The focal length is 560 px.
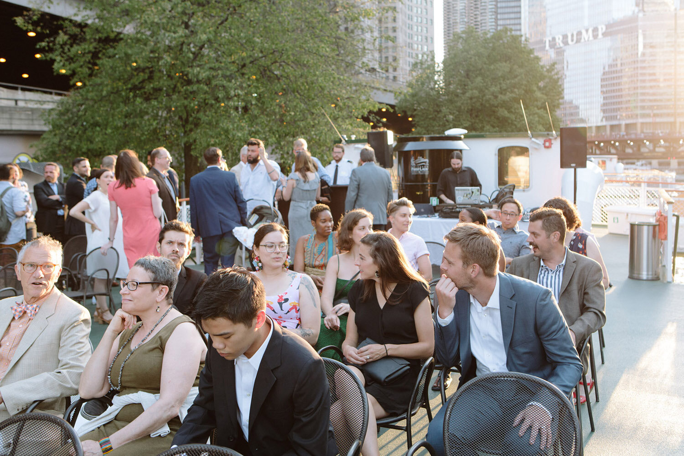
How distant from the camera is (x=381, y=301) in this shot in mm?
3242

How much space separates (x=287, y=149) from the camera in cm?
1497

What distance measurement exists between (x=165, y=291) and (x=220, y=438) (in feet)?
3.07

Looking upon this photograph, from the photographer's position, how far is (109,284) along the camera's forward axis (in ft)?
20.3

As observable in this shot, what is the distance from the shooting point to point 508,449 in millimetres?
2230

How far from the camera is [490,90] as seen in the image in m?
36.3

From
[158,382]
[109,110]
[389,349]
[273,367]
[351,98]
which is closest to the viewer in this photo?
[273,367]

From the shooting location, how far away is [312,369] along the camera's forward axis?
6.40 ft

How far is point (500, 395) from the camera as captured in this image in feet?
7.41

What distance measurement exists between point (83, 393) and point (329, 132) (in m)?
12.9

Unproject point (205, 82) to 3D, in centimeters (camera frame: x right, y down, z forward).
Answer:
(-325, -348, 1344)

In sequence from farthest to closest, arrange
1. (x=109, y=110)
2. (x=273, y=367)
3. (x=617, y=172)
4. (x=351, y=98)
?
(x=617, y=172), (x=351, y=98), (x=109, y=110), (x=273, y=367)

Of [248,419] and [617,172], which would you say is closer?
[248,419]

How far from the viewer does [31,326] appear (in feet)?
9.81

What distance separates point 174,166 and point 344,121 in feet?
16.8

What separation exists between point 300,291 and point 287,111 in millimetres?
11456

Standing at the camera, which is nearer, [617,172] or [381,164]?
[381,164]

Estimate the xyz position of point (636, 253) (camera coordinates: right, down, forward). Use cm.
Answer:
(462, 40, 883)

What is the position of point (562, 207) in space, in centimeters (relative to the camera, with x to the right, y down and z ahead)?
(177, -16, 454)

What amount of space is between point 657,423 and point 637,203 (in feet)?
50.7

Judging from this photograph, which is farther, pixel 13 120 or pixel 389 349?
pixel 13 120

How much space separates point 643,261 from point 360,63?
15.9 m

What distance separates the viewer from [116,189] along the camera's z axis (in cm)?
578
